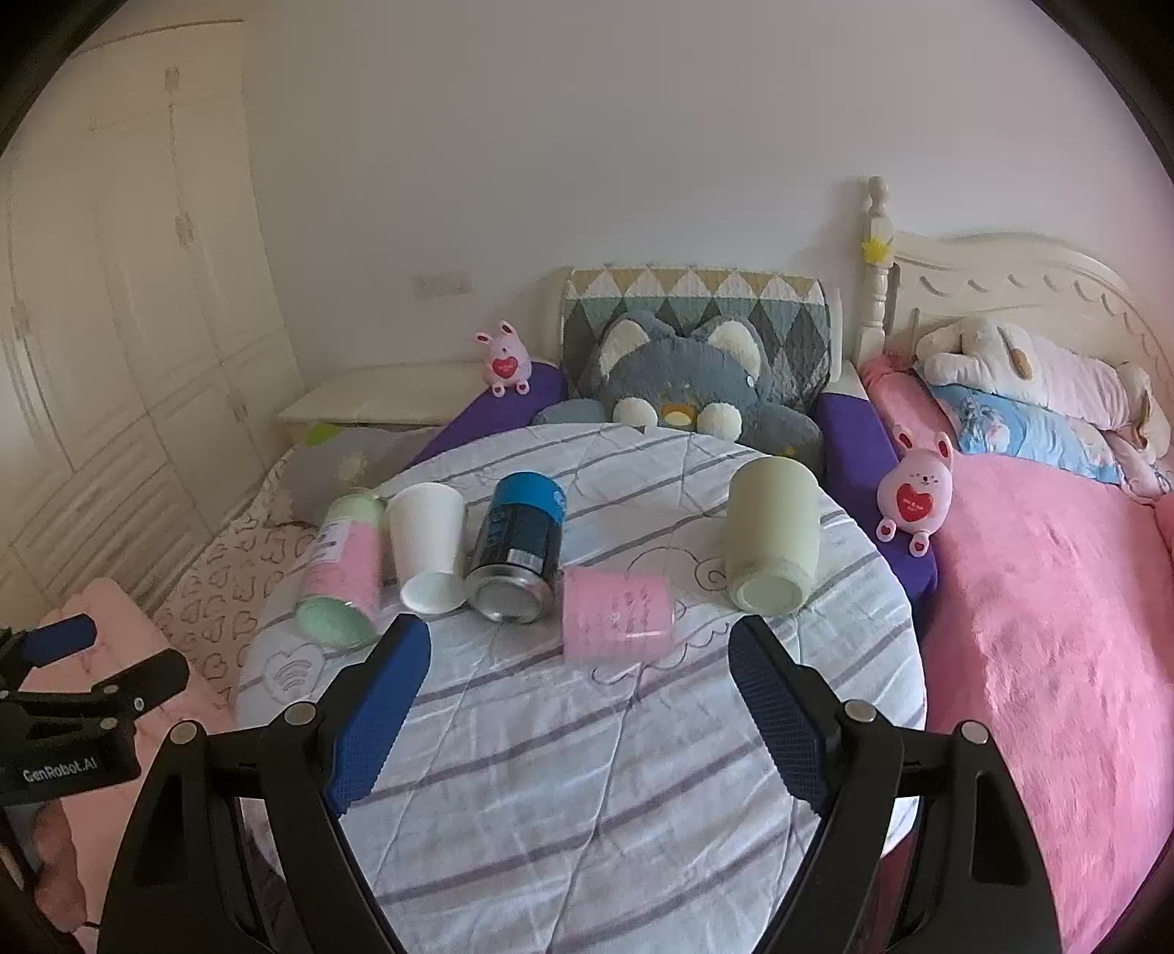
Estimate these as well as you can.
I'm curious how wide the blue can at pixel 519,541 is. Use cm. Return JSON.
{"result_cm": 5.9}
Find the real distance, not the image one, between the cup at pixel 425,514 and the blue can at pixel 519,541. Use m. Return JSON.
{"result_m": 0.084}
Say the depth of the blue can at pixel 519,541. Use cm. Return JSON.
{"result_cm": 30.8}
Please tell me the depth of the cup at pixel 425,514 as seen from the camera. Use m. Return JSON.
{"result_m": 0.336}
